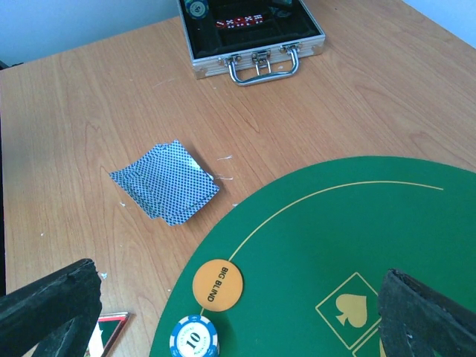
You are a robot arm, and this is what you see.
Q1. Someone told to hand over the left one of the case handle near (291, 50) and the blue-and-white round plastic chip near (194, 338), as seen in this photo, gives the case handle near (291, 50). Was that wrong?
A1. yes

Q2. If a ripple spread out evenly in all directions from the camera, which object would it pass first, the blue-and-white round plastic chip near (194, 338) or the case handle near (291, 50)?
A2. the blue-and-white round plastic chip

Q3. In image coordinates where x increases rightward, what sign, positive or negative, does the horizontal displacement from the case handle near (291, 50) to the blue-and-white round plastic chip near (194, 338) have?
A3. negative

